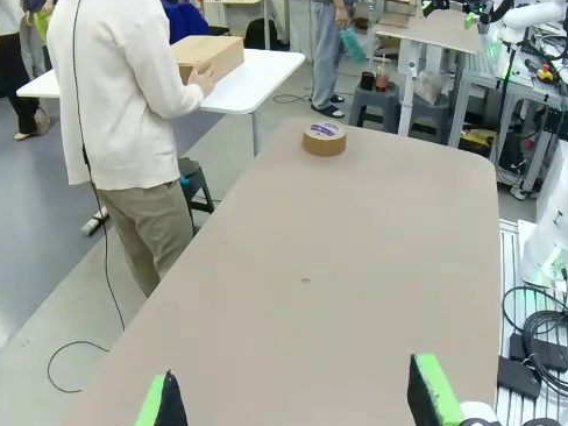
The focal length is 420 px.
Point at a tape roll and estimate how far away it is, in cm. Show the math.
Location: (322, 140)
Endpoints: (303, 139), (346, 139)
Apparent size = 346 - 303 = 43 px
Real size: about 10.7 cm
Distance = focal length * real size / apparent size = 420 * 10.7 / 43 = 104.5 cm
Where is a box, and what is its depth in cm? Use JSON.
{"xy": [222, 52], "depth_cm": 137.8}
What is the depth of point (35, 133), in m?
3.03
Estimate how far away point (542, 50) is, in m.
2.08
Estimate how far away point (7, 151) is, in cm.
291.2
